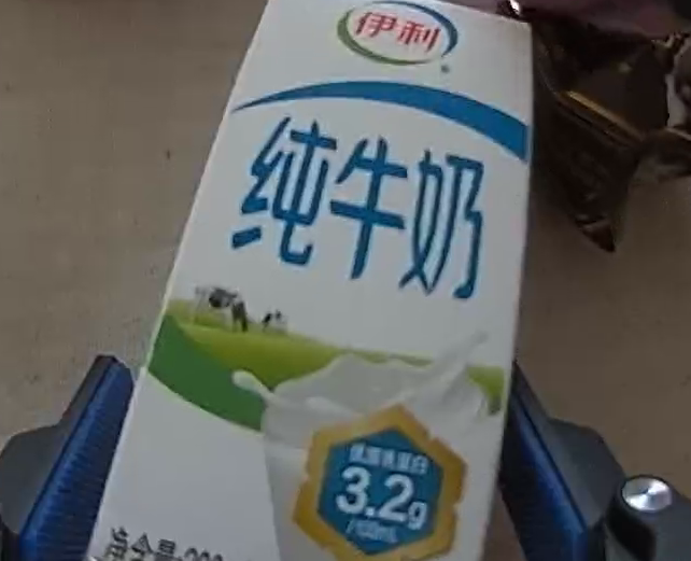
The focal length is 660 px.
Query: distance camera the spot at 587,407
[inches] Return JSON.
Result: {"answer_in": 5.3}
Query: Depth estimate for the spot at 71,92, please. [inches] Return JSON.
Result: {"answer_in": 5.7}
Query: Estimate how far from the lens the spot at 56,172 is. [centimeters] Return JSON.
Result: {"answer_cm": 13.8}
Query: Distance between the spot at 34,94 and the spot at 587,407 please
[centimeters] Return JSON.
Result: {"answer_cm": 14.6}
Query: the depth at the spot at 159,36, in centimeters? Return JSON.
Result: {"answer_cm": 15.3}
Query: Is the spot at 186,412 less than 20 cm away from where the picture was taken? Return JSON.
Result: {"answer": true}
